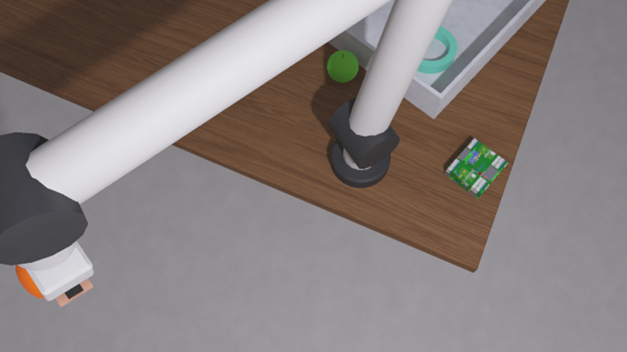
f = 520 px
What depth would a depth sensor at the camera report for pixel <475, 33>?
1. 1089 mm
2. 630 mm
3. 3258 mm
4. 1884 mm

1.

Which has the larger depth value, the box at <476, 168> or pixel <195, 89>?
1. pixel <195, 89>
2. the box at <476, 168>

2.

How far is pixel <94, 324> from me, looking through this camera?
1. 1803 mm
2. 4239 mm
3. 2764 mm

1.

Estimate depth: pixel <199, 305>.
1. 950 mm
2. 3483 mm
3. 496 mm
4. 1819 mm

4.

From where the camera sits, does pixel <513, 179> lie nearer than pixel <369, 124>?
1. No
2. Yes

1.

